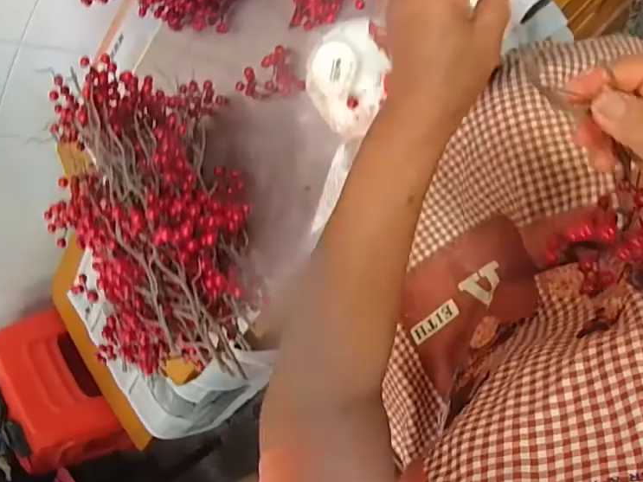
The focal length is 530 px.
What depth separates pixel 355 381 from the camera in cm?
34.2

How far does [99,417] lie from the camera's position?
1.156 m

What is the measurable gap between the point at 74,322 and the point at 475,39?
1.264 meters

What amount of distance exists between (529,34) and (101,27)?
76.9 cm

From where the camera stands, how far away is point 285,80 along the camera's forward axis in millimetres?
543

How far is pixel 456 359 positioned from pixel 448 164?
20.0cm

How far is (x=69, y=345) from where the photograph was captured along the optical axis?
49.24 inches

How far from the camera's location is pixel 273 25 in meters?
0.567

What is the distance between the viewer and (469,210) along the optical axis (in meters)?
0.508

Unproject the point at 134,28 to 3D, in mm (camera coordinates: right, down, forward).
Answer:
(-304, -295, 734)

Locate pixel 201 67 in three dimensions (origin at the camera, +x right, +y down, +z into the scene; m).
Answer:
(-0.160, -0.206, 0.637)

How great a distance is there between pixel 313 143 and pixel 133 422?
35.96 inches

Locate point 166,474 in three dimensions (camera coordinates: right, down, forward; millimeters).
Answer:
(-603, 821, 1715)

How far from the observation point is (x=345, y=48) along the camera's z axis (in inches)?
17.57

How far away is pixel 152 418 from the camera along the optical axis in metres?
1.082

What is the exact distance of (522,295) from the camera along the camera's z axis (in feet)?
1.516
